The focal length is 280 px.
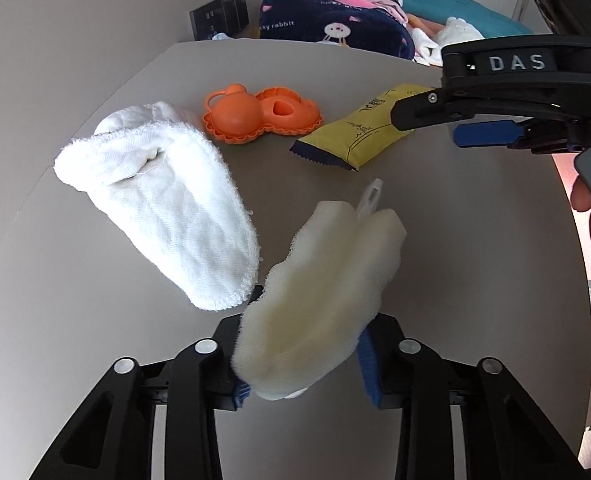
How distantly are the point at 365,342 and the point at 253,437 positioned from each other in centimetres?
7.0

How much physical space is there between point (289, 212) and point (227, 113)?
3.04 inches

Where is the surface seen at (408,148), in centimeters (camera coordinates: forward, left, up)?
(17.8, -8.0, 6.5)

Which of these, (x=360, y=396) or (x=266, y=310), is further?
(x=360, y=396)

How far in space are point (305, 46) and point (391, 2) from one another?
586mm

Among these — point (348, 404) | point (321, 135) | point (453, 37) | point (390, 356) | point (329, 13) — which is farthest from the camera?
point (453, 37)

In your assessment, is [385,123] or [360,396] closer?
[360,396]

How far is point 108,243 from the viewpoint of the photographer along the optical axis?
0.15 meters

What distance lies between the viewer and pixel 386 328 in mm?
86

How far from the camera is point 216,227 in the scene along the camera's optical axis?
0.381 feet

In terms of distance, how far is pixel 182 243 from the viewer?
0.372 ft

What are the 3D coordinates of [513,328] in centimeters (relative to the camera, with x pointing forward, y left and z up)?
(11.6, -12.2, -5.2)

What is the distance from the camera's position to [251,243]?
0.12 meters

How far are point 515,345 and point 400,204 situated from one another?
0.11 m

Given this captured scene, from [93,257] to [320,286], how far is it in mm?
149

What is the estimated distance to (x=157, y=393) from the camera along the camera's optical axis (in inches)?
2.56

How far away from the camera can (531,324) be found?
0.12 metres

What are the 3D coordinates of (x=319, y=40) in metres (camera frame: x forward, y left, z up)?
(0.392, -0.037, 0.347)

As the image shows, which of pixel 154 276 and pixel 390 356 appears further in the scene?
pixel 154 276

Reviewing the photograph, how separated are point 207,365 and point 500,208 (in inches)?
7.71

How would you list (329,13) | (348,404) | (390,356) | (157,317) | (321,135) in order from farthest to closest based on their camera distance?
1. (329,13)
2. (321,135)
3. (157,317)
4. (348,404)
5. (390,356)

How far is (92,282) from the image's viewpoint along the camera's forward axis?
135 millimetres

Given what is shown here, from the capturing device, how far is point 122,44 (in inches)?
8.68
